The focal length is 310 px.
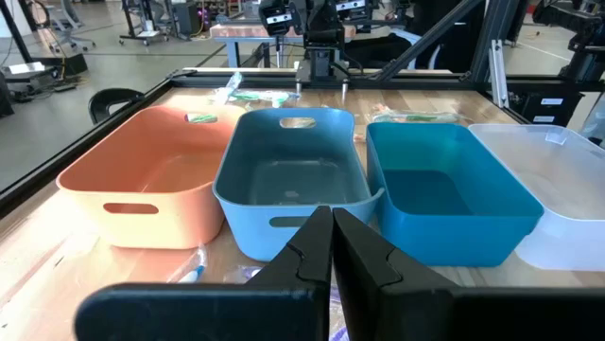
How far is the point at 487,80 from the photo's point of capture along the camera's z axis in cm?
70.3

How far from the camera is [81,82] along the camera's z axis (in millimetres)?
3507

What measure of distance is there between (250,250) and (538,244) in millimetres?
266

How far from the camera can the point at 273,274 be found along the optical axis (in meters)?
0.062

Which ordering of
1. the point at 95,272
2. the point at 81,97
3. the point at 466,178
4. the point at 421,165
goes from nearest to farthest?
the point at 95,272, the point at 466,178, the point at 421,165, the point at 81,97

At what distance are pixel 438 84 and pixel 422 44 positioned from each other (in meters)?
0.101

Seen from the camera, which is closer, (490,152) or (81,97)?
(490,152)

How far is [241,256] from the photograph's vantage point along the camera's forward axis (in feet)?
0.988

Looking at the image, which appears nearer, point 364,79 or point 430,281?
point 430,281

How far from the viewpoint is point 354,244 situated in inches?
3.00

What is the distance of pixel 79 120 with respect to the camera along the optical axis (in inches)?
111.62

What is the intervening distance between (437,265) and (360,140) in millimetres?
260

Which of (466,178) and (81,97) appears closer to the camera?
(466,178)

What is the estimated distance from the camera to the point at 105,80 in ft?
11.467

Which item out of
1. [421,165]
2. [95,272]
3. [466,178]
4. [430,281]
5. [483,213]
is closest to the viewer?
[430,281]

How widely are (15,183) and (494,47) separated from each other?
0.878 meters

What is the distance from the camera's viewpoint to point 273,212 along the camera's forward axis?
247 millimetres

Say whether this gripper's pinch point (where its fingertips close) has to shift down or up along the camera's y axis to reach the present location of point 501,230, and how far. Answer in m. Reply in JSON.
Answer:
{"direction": "down", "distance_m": 0.029}

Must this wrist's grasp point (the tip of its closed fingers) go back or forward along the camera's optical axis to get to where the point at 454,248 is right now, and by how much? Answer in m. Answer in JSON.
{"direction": "forward", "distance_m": 0.163}

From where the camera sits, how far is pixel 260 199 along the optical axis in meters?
0.375

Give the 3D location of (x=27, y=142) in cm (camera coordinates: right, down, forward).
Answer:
(-225.2, -25.2, 246.5)

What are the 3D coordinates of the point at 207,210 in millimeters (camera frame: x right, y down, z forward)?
(-90, 35, 285)

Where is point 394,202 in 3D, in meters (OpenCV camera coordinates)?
(0.109, 0.035, 0.371)

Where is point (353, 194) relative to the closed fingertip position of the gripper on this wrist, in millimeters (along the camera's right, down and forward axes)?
(47, 6, 254)

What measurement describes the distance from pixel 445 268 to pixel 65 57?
4.776 m

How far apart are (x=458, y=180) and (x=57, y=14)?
19.811 ft

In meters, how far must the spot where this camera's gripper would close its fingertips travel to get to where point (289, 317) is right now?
0.076
